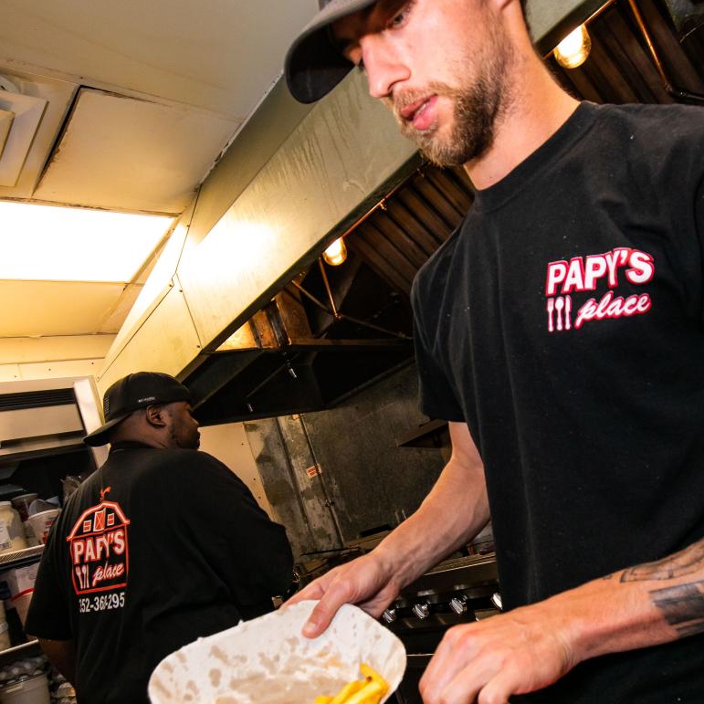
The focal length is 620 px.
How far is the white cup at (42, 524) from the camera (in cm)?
386.5
